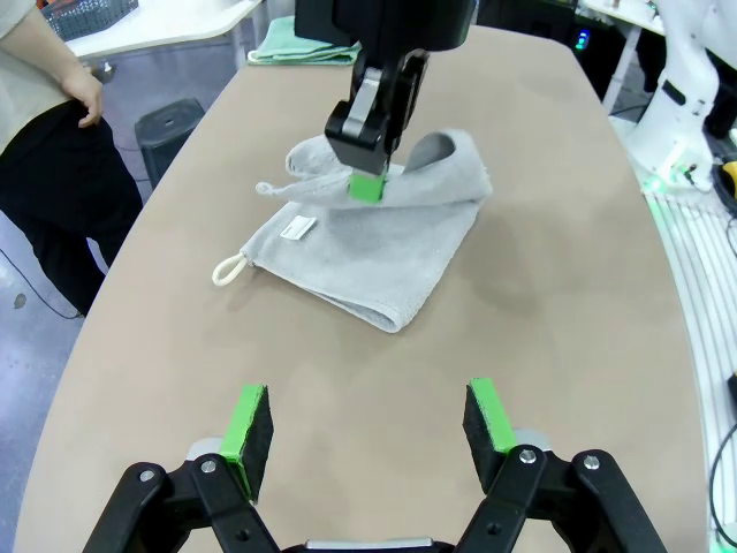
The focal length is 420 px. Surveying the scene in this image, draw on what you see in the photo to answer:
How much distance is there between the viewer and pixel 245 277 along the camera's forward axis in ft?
1.228

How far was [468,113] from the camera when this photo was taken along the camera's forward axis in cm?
52.5

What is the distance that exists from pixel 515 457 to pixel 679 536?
0.312 metres

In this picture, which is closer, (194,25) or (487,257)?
(487,257)

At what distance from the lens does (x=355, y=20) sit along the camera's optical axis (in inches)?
6.90

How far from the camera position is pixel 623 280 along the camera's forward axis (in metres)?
0.372

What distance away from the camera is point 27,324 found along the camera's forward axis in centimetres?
132.9

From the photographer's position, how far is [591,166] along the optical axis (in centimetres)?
47.2

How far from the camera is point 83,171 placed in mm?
701

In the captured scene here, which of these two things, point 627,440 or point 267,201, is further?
point 267,201

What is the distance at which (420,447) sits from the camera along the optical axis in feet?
0.951

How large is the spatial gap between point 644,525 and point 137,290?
1.363 feet

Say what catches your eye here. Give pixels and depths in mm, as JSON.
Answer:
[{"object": "mint-green towel", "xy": [302, 48], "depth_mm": 603}, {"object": "cream-white towel", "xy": [380, 247], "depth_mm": 393}]

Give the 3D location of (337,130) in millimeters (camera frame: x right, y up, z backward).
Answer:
(-15, 82, -213)

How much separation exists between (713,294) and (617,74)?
5.029 feet

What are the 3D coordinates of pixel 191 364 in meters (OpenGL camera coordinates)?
(-0.146, -0.067, -0.324)

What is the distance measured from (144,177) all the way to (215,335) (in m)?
1.795
